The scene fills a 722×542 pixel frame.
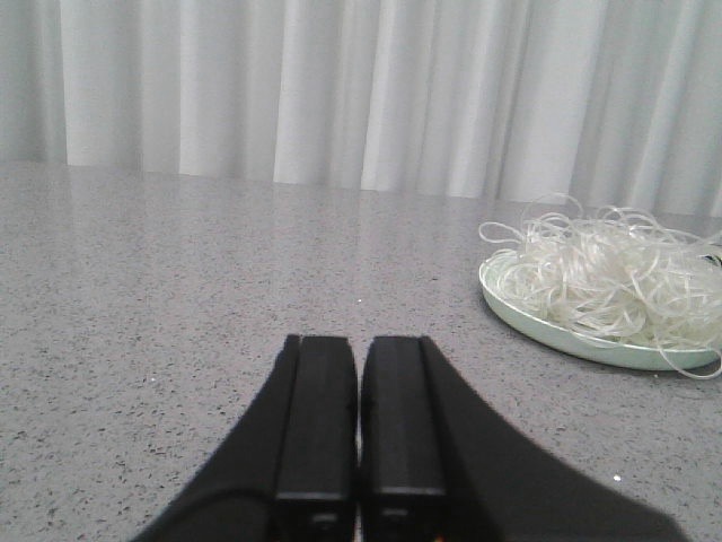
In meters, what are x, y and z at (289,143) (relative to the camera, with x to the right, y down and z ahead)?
(-0.103, -0.144, 0.781)

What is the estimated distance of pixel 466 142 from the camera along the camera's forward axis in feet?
2.595

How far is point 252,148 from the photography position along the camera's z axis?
805mm

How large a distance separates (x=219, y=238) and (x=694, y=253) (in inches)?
15.45

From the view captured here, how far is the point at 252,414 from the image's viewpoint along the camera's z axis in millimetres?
85

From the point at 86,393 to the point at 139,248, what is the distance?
225 mm

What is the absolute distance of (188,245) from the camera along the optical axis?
0.509m

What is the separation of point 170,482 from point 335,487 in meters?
0.186

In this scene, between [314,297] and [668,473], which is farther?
[314,297]

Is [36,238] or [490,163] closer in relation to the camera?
[36,238]

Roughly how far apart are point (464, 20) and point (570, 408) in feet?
1.927

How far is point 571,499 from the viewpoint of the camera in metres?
0.064

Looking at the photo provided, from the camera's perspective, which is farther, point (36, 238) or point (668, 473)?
point (36, 238)

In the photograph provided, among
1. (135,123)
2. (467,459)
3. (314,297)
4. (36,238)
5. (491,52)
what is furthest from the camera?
(135,123)

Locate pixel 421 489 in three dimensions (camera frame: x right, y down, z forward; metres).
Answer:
(0.008, 0.033, 0.075)

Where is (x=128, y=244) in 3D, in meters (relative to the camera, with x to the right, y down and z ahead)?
(-0.210, -0.001, 0.499)

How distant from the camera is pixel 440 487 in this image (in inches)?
2.98

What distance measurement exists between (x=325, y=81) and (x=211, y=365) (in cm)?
54.3

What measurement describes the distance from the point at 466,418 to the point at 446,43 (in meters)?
0.748

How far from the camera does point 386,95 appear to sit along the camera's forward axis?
759mm

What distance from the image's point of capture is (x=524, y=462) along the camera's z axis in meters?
0.072

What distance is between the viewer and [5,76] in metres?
0.760

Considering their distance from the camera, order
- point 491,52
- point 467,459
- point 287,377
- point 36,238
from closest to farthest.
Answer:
point 467,459 < point 287,377 < point 36,238 < point 491,52
